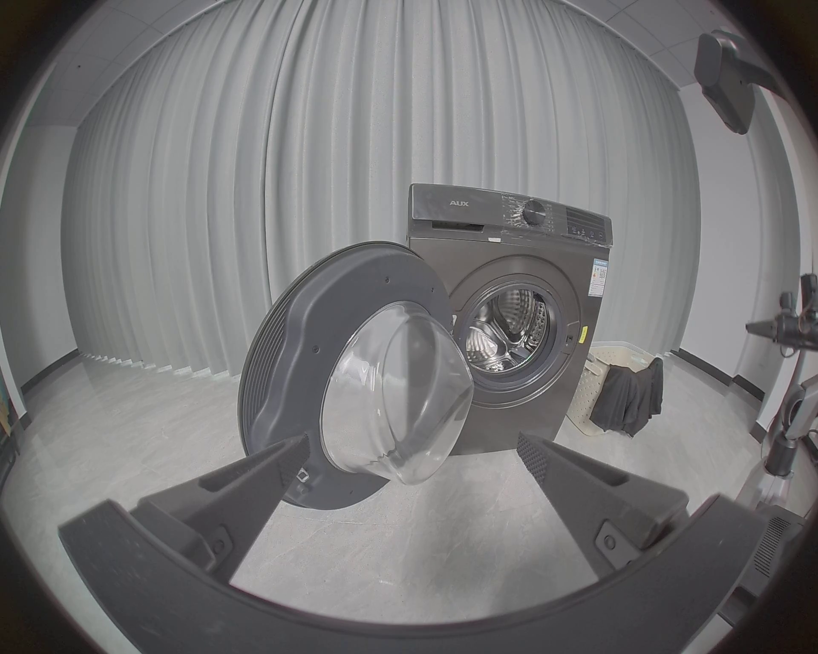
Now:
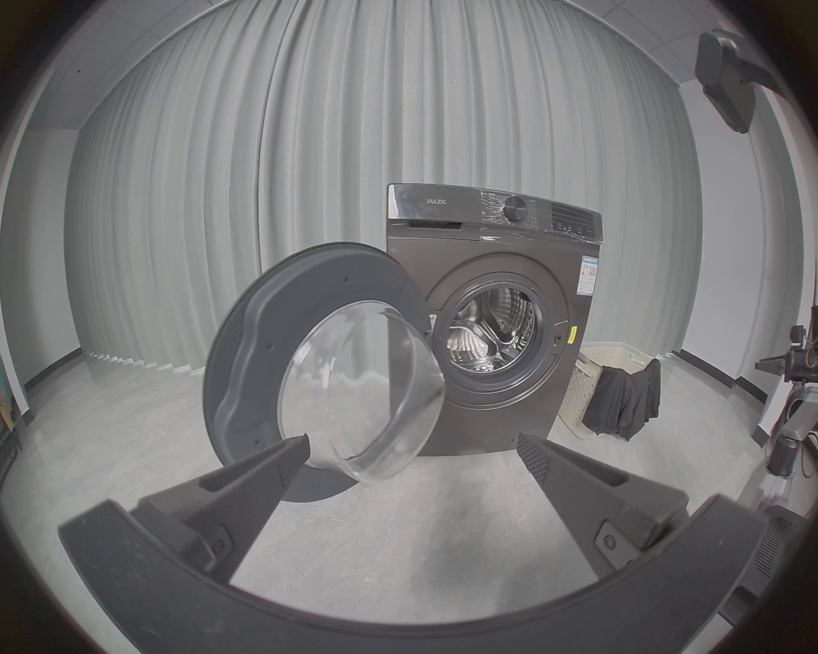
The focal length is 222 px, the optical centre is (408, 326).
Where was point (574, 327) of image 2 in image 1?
[585, 327]
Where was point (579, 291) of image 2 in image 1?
[590, 293]
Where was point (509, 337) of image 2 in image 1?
[518, 337]
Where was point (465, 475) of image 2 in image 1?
[480, 474]
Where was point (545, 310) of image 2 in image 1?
[558, 310]
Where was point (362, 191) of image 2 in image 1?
[371, 191]
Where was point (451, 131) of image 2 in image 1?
[460, 133]
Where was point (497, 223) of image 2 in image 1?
[517, 226]
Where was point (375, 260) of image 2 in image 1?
[412, 261]
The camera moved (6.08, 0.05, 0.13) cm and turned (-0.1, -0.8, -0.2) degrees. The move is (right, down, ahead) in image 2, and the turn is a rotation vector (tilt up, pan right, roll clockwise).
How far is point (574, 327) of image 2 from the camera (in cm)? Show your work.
In image 1: (585, 327)
Lens distortion: too large to triangulate
Depth by eye ≈ 56.6 cm
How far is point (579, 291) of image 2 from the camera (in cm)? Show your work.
In image 1: (590, 293)
Lens distortion: too large to triangulate
Depth by eye ≈ 53.1 cm
